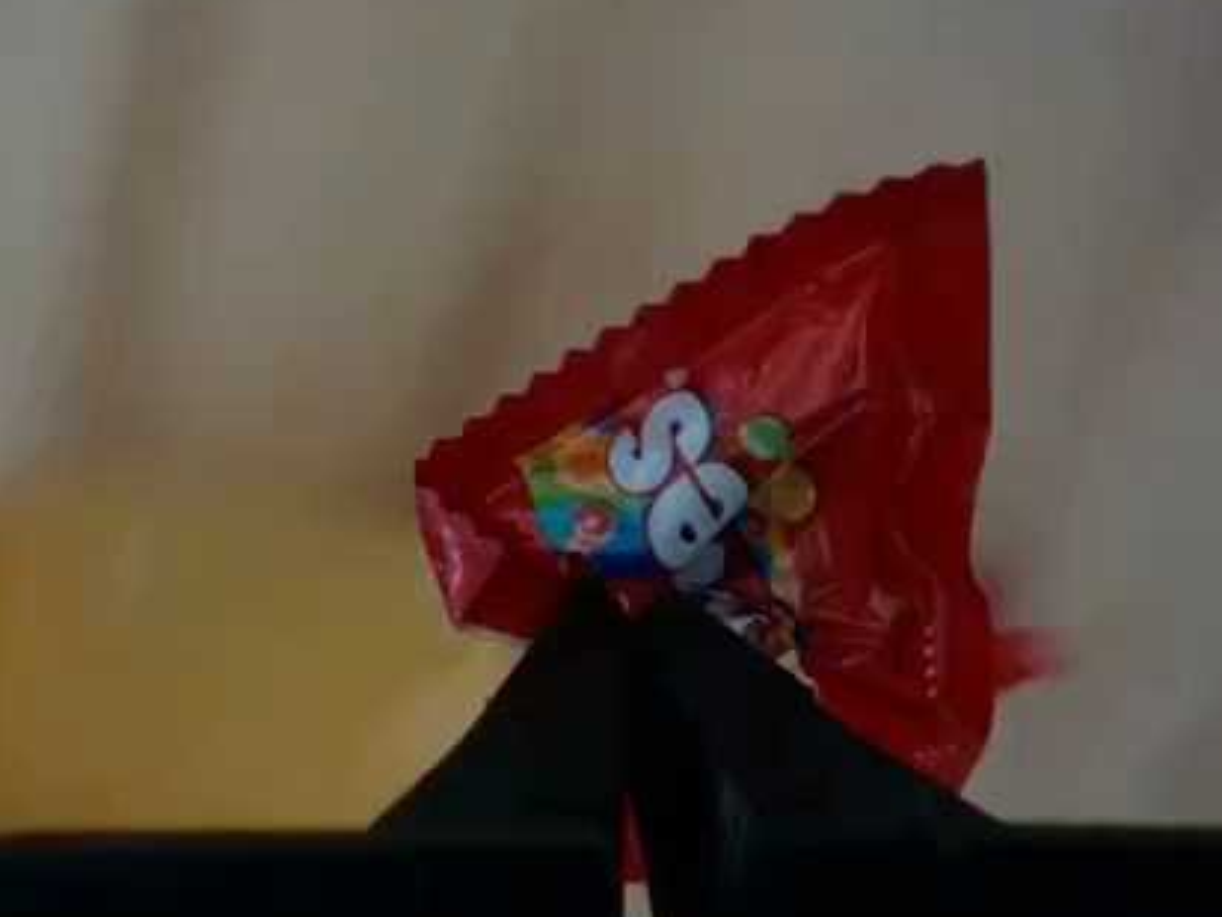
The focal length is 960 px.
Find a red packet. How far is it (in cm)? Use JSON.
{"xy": [737, 461], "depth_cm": 10.0}
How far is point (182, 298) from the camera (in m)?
0.217
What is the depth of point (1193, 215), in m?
0.189
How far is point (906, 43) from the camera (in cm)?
18.9
